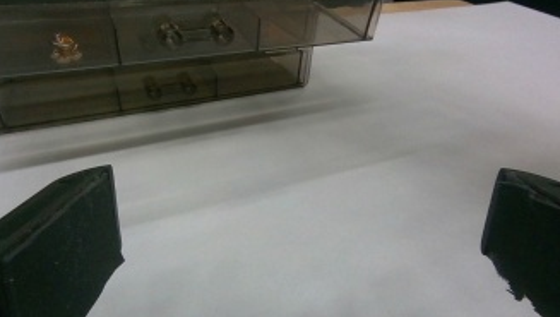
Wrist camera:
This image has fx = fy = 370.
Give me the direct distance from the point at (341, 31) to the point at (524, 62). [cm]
approximately 30.4 centimetres
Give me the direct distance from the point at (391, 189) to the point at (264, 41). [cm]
approximately 11.5 centimetres
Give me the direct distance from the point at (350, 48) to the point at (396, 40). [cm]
approximately 7.3 centimetres
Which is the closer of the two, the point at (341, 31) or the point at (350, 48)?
the point at (341, 31)
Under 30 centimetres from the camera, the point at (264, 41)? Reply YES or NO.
YES
